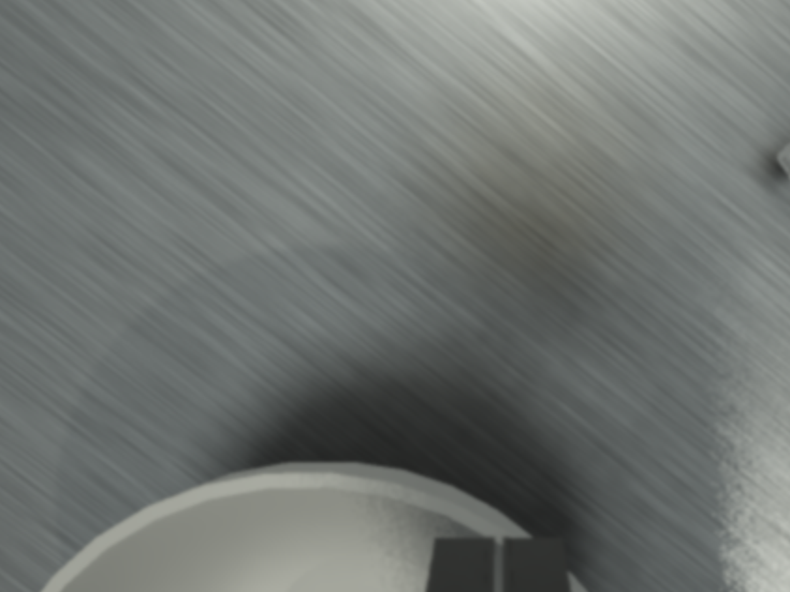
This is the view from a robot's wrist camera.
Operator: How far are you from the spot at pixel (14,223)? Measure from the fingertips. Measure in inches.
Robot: around 6.8 inches
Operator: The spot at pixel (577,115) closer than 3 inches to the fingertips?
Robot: no
